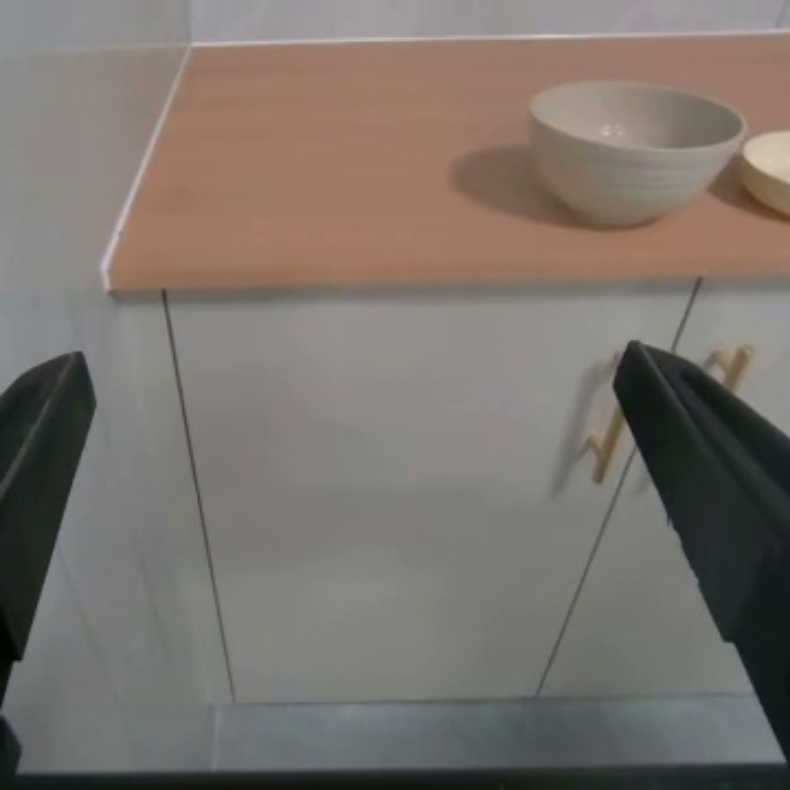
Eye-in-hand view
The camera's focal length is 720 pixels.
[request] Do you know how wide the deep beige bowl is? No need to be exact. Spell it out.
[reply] thirteen centimetres
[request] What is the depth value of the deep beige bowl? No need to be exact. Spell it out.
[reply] forty-five centimetres
